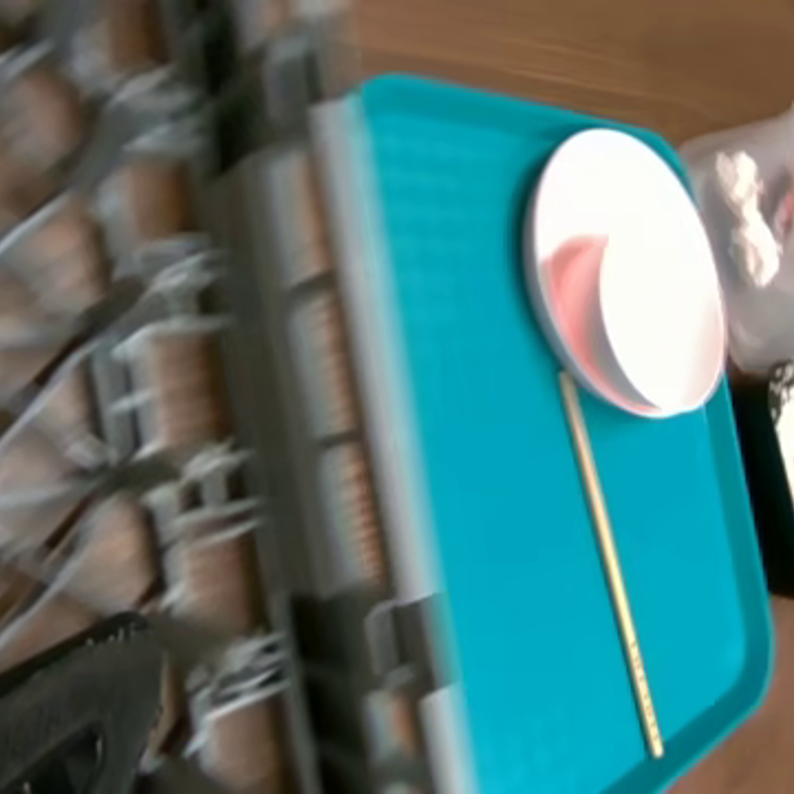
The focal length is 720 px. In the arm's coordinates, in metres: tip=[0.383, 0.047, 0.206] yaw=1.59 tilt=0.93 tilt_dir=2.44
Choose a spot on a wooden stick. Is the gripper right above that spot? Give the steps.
Wooden stick: at (570, 387)
Going straight down, the gripper lands at: (109, 577)
Gap right in the picture ≈ 0.235 m
Gap up in the picture ≈ 0.103 m
Picture right, in the arm's axes = (cos(yaw), sin(yaw)) = (cos(1.59), sin(1.59)) = (-0.019, 1.000)
Picture up, in the arm's axes = (-sin(yaw), cos(yaw)) = (-1.000, -0.019)
Move = gap right * picture right + gap up * picture up = 0.235 * (-0.019, 1.000) + 0.103 * (-1.000, -0.019) = (-0.107, 0.233) m
New position = tip + move = (0.383, 0.047) + (-0.107, 0.233) = (0.276, 0.280) m
Distance to move = sqrt((-0.107)^2 + 0.233^2) = 0.256 m
Lined up (within 0.02 m)? 0.256 >= 0.02, so no
